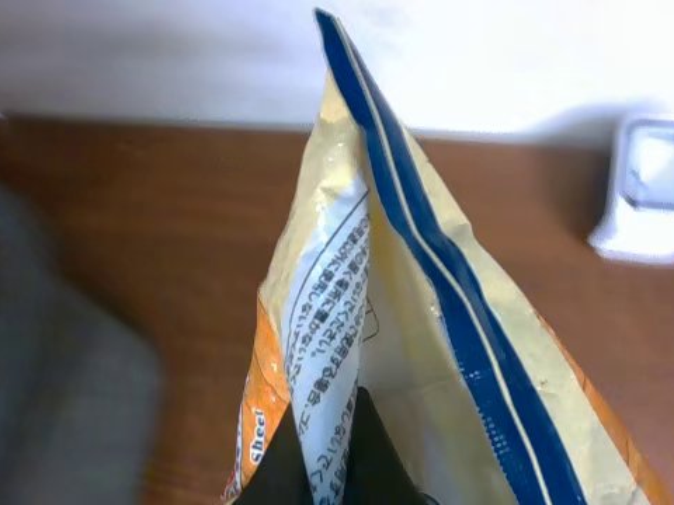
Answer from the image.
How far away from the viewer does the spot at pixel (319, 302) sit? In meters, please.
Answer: Roughly 0.072 m.
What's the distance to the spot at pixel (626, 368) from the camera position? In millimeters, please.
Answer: Roughly 460 mm.
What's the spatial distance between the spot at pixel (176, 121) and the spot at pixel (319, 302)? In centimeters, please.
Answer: Roughly 58.9 cm.
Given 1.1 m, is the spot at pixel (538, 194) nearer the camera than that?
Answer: Yes.
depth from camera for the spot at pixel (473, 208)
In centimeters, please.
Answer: Roughly 53.1 cm.
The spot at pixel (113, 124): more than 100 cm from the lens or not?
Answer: No.
